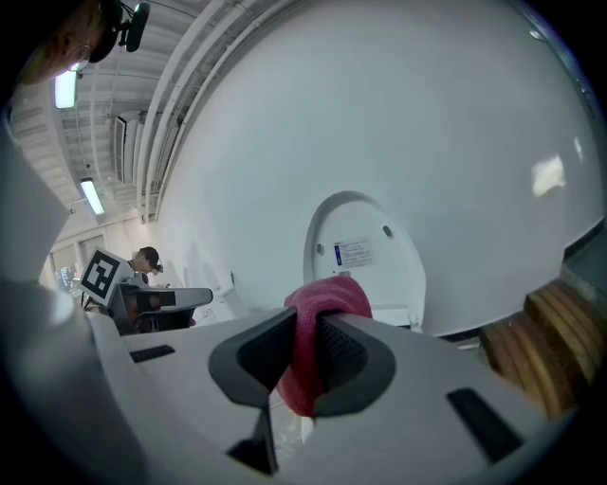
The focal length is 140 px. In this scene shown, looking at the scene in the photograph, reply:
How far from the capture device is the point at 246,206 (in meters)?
0.979

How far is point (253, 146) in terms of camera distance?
815 millimetres

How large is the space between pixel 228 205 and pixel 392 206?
3.756 feet

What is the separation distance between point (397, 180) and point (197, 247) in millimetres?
2075

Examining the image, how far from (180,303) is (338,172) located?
71.4 cm

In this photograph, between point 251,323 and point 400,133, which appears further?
point 400,133

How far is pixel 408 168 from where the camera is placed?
1.604 ft

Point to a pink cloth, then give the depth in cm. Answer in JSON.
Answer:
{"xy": [305, 327], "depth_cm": 9.1}

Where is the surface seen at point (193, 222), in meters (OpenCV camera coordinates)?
(-1.371, -0.221, 1.471)

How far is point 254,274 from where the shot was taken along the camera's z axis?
1.135 meters

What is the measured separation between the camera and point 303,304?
100mm

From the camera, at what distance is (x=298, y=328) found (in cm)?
9.2

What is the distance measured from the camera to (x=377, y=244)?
0.476 metres

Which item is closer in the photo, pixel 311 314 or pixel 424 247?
pixel 311 314

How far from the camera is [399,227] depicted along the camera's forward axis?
0.435 m

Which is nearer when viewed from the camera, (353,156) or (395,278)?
(395,278)

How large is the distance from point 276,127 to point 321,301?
96.0 cm

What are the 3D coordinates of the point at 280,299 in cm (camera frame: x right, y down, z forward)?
(-20.0, 47.1, 107.0)
